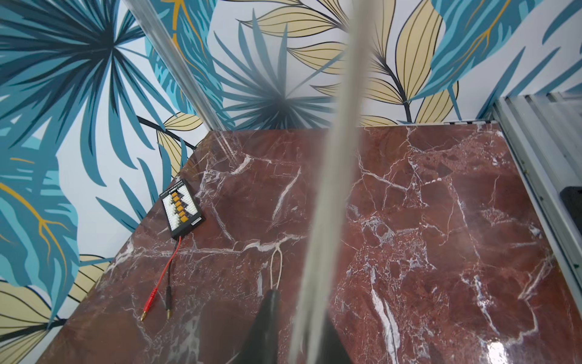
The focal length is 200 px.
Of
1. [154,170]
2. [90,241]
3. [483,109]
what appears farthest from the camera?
[154,170]

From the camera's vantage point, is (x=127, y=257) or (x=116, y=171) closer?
(x=127, y=257)

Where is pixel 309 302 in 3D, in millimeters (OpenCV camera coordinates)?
(27, 161, 288)

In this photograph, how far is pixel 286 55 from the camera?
0.470 metres

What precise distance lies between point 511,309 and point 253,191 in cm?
41.4

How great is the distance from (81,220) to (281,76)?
51.4 centimetres

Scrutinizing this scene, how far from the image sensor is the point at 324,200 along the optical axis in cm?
38.6

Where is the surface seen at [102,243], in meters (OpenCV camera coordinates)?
(-0.397, 0.123, 0.429)

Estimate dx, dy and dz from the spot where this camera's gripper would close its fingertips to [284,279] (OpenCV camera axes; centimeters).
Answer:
(-1.0, 9.3, 22.1)

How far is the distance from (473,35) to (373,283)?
431mm

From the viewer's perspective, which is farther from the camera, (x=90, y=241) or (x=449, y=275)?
(x=90, y=241)

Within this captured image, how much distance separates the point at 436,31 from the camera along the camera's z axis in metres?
0.367

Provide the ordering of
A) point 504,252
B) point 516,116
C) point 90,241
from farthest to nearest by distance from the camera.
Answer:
point 90,241 → point 516,116 → point 504,252

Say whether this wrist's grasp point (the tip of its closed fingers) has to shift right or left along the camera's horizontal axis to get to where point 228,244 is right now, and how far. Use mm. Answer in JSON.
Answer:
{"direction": "left", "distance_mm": 116}

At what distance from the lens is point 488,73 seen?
39.2cm

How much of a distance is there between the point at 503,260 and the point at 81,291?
27.78 inches

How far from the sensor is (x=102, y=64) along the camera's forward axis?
1.391 feet

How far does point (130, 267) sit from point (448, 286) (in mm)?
544

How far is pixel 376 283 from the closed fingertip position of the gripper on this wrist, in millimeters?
236

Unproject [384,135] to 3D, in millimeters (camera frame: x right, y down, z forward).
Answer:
(206, -94, 448)

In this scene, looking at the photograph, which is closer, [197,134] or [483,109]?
[483,109]

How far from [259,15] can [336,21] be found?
16.0 cm

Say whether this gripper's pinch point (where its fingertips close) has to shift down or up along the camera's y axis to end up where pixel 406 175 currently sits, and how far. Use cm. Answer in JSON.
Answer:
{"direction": "up", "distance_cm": 6.0}

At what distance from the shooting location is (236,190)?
1.522 ft

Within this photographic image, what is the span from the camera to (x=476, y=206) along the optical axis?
30.9cm

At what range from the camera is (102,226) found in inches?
16.88

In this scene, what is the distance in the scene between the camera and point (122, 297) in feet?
1.217
